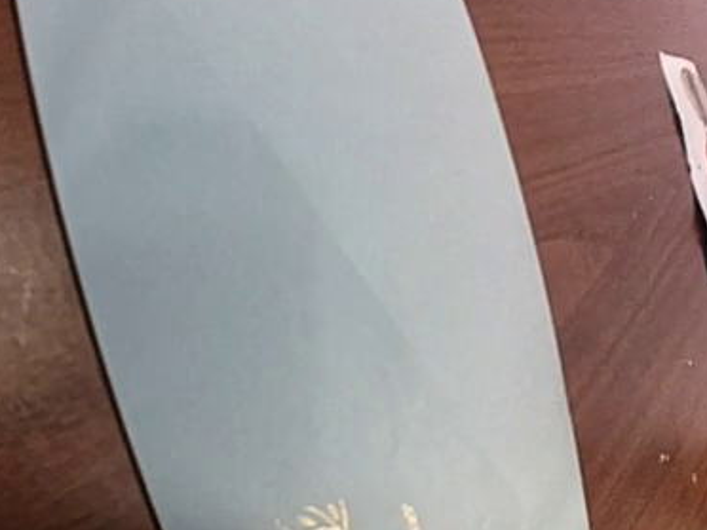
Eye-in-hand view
Between the spot at (x=611, y=287) and the spot at (x=141, y=242), the nearer to the camera turns out to be the spot at (x=141, y=242).
The depth at the spot at (x=272, y=388) is 103 millimeters.
Relative to the camera, the spot at (x=189, y=449) sits at a depth of 91 millimeters.
The Euclidean distance from the spot at (x=141, y=242) to the spot at (x=189, y=449) measures 32 millimeters.
From the viewpoint of this photo, the spot at (x=673, y=498) is 221 millimeters away.
Measured from the camera, the spot at (x=86, y=384) is 83 millimeters away.
The range from the camera to the spot at (x=483, y=111) is 157 millimeters.
From the spot at (x=272, y=388) to the spot at (x=483, y=111) it is 93 millimeters.
